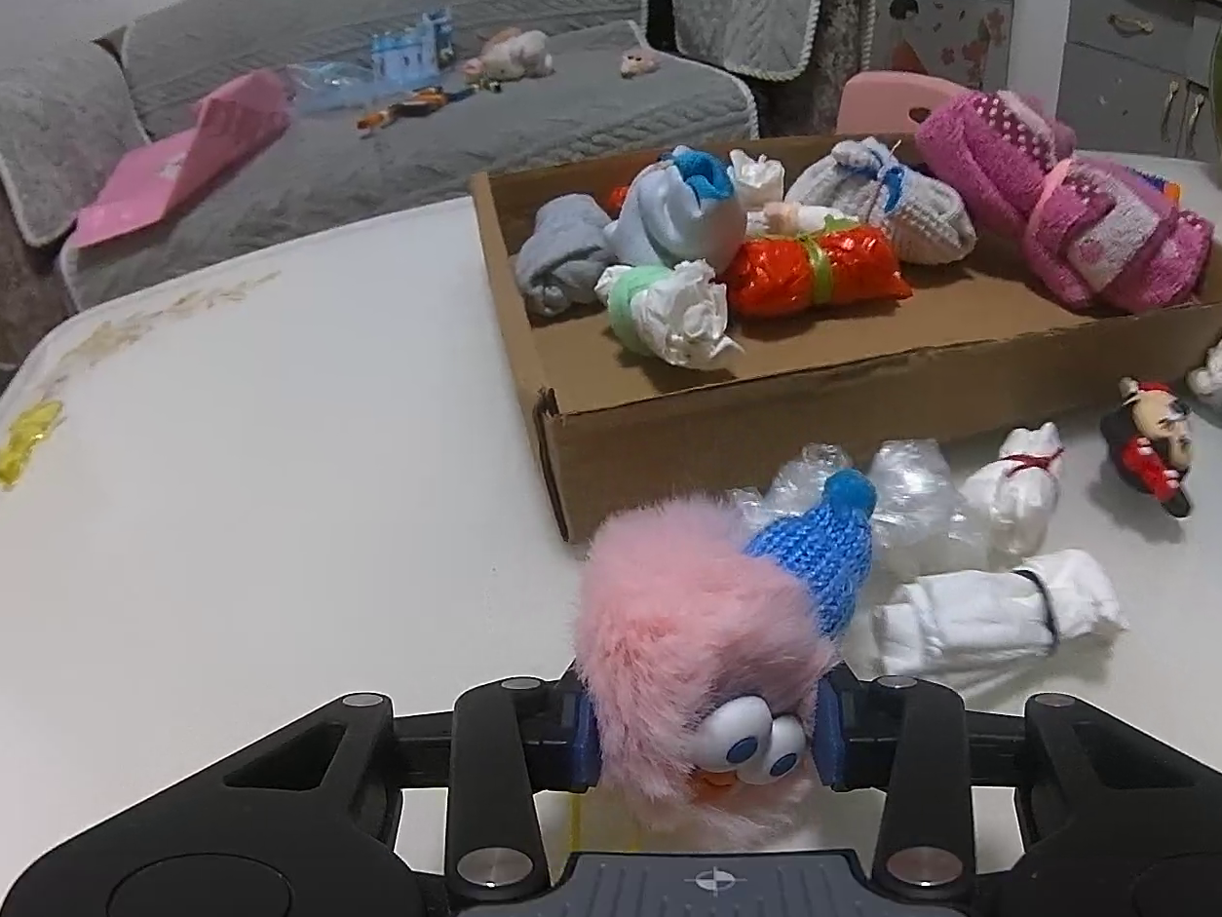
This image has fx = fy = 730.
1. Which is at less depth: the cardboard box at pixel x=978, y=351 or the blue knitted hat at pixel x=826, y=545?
Closer: the blue knitted hat
